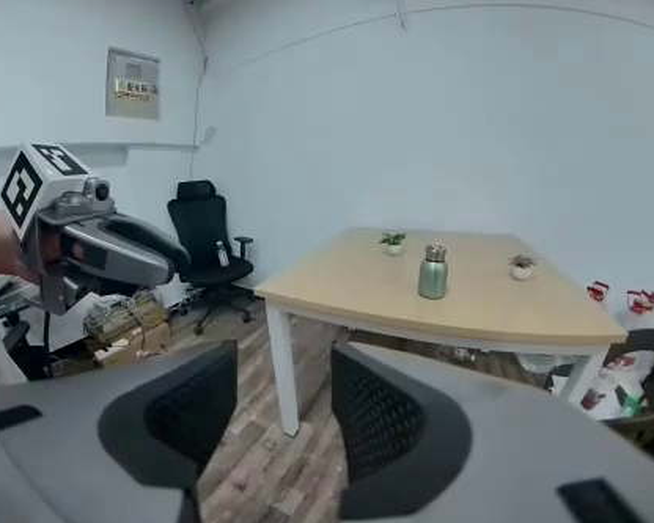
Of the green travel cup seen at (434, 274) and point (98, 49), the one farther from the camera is point (98, 49).
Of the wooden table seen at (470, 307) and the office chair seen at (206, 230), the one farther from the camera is the office chair.
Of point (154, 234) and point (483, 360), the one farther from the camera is point (483, 360).
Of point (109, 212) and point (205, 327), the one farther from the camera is point (205, 327).
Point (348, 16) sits 115.2 cm from the camera.
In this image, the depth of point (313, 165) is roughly 159.4 cm.
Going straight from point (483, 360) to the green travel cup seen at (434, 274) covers 125.7 cm.
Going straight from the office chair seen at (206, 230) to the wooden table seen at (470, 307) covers 198.0 cm.
